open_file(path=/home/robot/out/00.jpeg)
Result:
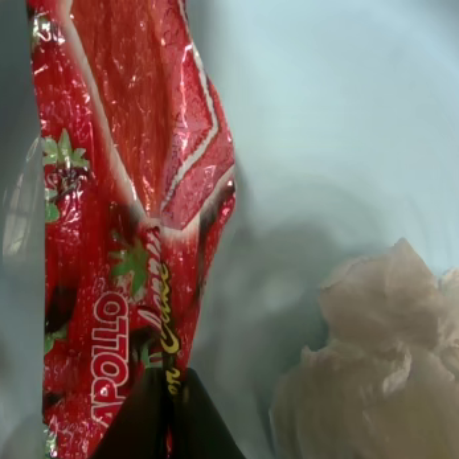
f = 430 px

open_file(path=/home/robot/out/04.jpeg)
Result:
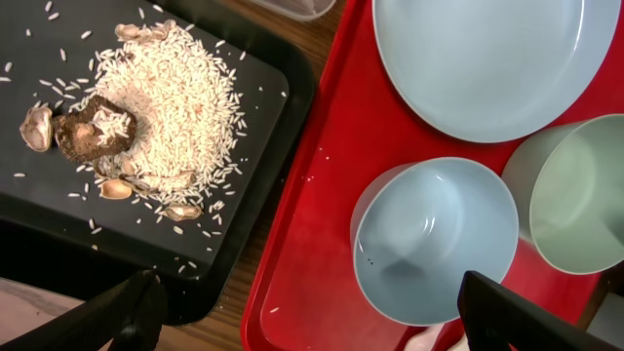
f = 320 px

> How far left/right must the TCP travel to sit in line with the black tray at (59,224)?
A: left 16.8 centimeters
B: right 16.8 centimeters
A
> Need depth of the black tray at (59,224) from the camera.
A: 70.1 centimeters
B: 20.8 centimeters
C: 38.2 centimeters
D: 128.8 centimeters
B
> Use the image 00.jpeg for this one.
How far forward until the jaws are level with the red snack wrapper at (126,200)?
1.3 centimeters
